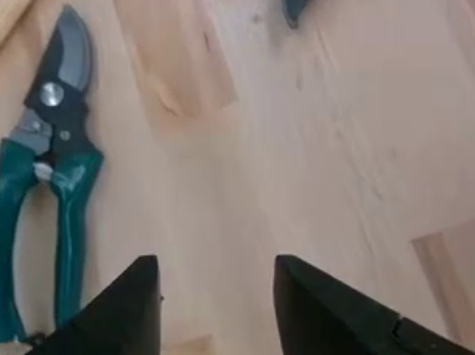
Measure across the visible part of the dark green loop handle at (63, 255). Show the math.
Physical span: about 7.3 cm
Edge pixels: (54, 314), (79, 154)
Span in the image = sqrt((79 - 54)^2 + (314 - 154)^2) = 162 px
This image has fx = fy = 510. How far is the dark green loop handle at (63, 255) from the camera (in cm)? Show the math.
Distance from the camera = focal length * physical span / span in the image = 510 * 7.3 / 162 = 23.0 cm
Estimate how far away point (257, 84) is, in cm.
22.1
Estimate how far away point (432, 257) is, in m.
0.187
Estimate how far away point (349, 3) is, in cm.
21.3
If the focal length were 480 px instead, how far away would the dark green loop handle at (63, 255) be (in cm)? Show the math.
Distance from the camera = focal length * physical span / span in the image = 480 * 7.3 / 162 = 21.6 cm
